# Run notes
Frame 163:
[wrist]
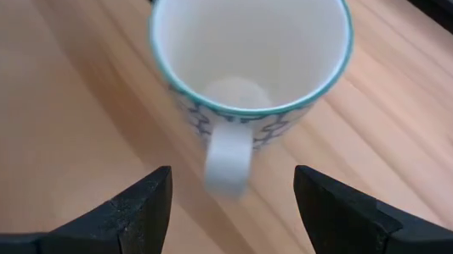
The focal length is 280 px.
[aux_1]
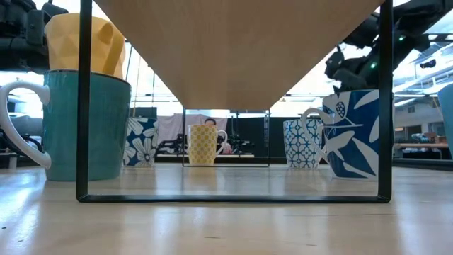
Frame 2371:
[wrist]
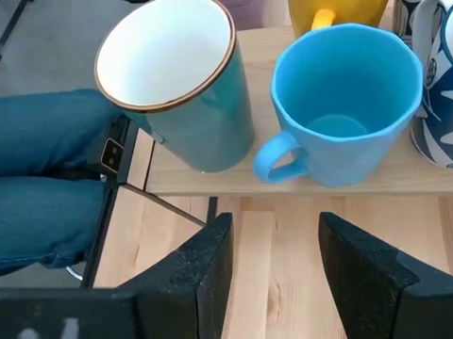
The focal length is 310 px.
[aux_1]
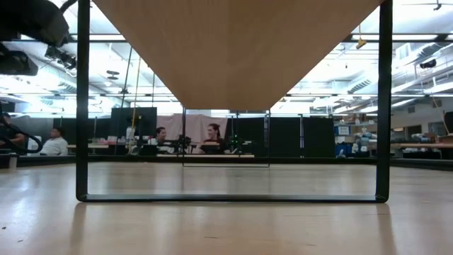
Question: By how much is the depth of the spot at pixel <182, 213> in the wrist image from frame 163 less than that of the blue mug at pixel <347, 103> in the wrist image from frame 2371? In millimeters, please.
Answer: 68

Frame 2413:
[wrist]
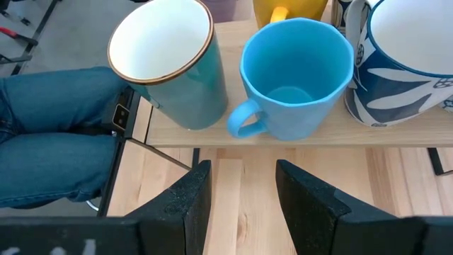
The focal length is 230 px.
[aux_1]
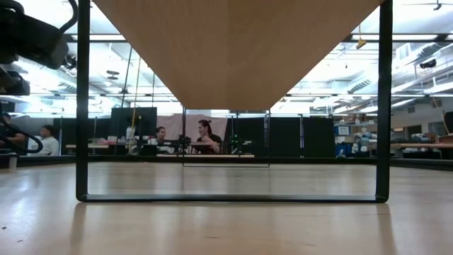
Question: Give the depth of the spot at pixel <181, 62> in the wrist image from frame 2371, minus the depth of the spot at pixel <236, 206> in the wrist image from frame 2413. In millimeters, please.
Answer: -181

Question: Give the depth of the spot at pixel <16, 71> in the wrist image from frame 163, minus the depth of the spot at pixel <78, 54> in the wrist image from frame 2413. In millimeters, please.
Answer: -1616

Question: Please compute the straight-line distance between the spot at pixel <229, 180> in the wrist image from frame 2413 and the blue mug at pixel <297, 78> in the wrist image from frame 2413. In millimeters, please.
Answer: 213

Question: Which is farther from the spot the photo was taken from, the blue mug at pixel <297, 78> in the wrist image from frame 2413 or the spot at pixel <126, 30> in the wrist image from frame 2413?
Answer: blue mug at pixel <297, 78> in the wrist image from frame 2413

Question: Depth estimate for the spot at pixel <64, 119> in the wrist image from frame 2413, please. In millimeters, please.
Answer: 688

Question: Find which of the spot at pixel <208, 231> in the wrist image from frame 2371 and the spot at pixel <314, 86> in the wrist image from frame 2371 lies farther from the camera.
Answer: spot at pixel <314, 86> in the wrist image from frame 2371

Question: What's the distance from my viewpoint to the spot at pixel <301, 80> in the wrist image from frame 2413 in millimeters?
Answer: 269

